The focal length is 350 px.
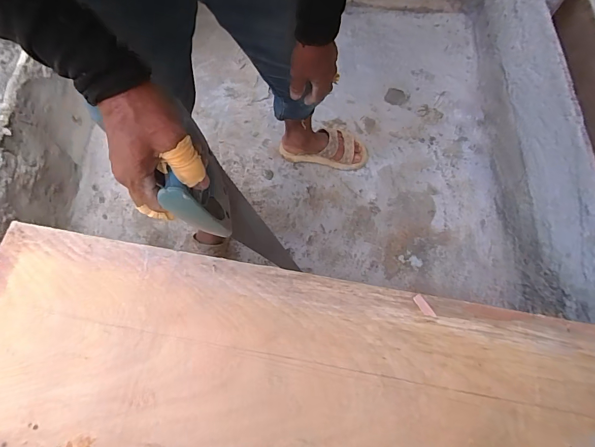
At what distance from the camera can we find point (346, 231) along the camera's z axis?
107.0 centimetres

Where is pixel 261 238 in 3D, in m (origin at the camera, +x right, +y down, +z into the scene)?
(-0.057, 0.024, 0.558)

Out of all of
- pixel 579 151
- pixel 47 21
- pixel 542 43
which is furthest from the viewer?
pixel 542 43

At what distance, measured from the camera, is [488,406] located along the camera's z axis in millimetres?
567

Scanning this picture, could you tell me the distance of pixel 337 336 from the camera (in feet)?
1.970

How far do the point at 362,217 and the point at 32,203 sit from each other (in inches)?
35.04

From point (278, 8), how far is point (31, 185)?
0.749 meters

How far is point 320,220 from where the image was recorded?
1.081m

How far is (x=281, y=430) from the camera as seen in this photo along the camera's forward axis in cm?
54.2

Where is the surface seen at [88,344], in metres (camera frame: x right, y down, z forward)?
(-0.349, 0.201, 0.589)

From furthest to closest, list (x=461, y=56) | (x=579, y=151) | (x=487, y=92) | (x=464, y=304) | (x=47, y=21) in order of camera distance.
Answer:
(x=461, y=56)
(x=487, y=92)
(x=579, y=151)
(x=464, y=304)
(x=47, y=21)

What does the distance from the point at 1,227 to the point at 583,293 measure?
1317mm

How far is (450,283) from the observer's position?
3.365 ft

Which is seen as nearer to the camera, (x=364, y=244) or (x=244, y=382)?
(x=244, y=382)

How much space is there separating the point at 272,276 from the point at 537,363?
1.540ft

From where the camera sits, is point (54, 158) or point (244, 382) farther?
point (54, 158)

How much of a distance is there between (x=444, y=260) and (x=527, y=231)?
0.754 ft

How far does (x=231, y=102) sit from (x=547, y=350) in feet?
3.672

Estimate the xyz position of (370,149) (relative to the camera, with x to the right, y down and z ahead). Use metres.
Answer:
(0.248, -0.253, 1.201)

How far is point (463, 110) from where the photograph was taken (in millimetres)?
1244

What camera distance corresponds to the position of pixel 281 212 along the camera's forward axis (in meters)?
1.089

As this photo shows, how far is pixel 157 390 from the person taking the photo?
1.850ft
